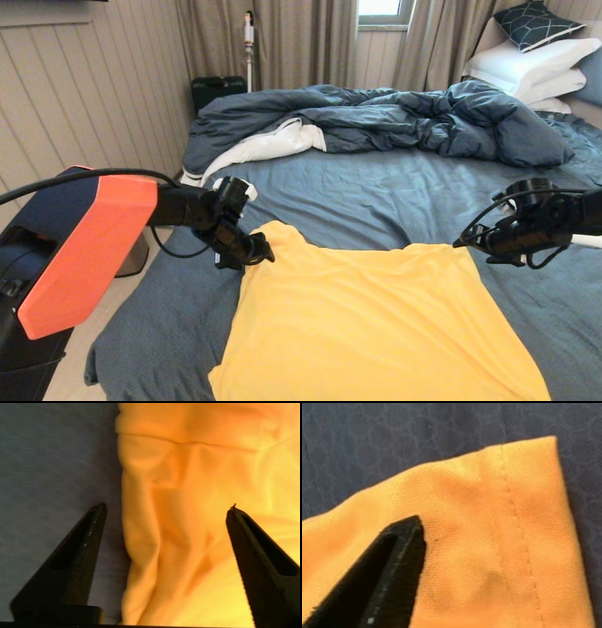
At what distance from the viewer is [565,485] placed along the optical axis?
139 mm

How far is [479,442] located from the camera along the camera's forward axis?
5.78 inches

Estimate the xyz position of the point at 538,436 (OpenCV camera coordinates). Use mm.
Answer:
(25, -23, 140)

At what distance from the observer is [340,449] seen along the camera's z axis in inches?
6.64

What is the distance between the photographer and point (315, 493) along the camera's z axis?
0.179 m

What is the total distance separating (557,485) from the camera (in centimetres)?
13.7

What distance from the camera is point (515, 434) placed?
0.143m

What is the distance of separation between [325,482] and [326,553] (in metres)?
0.030

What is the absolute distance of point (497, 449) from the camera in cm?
14.2

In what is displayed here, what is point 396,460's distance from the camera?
0.155m

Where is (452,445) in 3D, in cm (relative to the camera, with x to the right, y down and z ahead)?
(0.1, -2.1, 14.9)

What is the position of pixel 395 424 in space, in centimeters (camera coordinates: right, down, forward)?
(-1.6, -2.7, 15.5)

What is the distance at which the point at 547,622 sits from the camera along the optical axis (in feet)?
0.429
